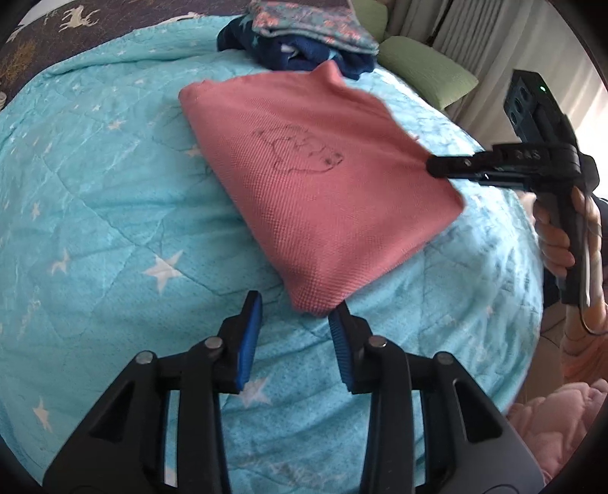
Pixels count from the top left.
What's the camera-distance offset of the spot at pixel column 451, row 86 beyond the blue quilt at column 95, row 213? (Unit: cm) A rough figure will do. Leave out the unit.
52
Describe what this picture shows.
Black gripper jaws are near a pink piece of fabric lying on a star-patterned blue bedcover, while a hand at the right holds a black device whose jaws are at the fabric's edge.
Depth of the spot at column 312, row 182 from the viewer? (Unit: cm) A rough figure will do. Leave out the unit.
14
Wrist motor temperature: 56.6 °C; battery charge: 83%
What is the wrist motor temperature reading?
The wrist motor temperature is 56.6 °C.
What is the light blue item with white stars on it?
It is a quilt or bedspread.
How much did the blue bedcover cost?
Can't tell from the photo.
